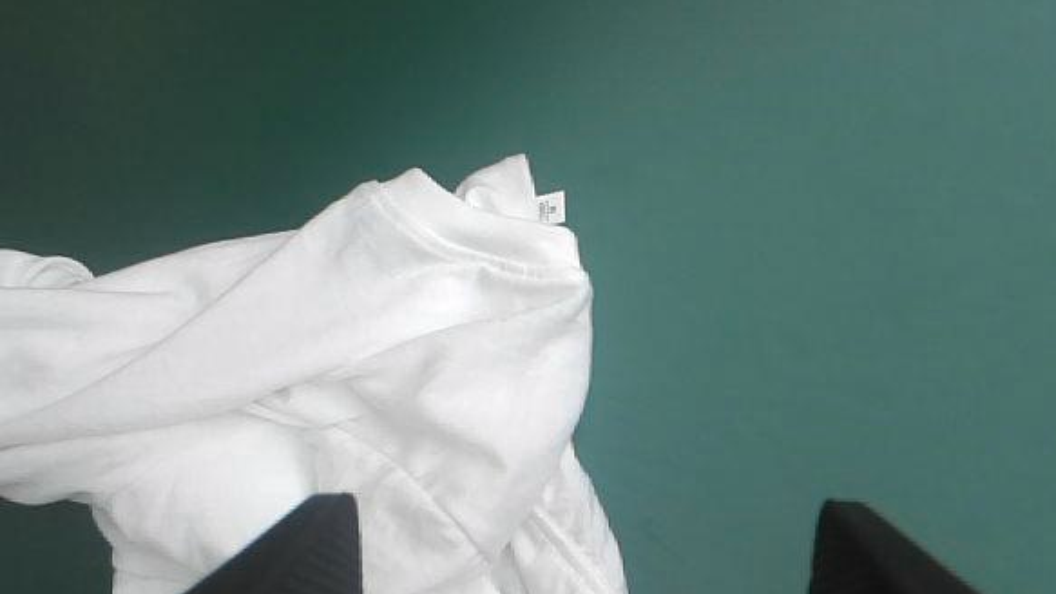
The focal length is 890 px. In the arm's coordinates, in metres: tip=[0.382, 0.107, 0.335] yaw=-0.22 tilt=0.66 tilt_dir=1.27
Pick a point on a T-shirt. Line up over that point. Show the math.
T-shirt: at (364, 424)
Going straight down, the gripper lands at: (535, 581)
Offset right in the picture ≈ -0.069 m
Offset up in the picture ≈ 0.058 m
Picture right, in the arm's axes = (cos(yaw), sin(yaw)) = (cos(-0.22), sin(-0.22)) = (0.976, -0.218)
Picture up, in the arm's axes = (-sin(yaw), cos(yaw)) = (0.218, 0.976)
Move = offset right × picture right + offset up × picture up = -0.069 × (0.976, -0.218) + 0.058 × (0.218, 0.976) = (-0.055, 0.072) m
Goal = tip + move = (0.382, 0.107) + (-0.055, 0.072) = (0.327, 0.179) m
Distance to move = √((-0.055)² + 0.072²) = 0.091 m
Lined up before moving (within 0.02 m)? 0.091 ≥ 0.02, so no
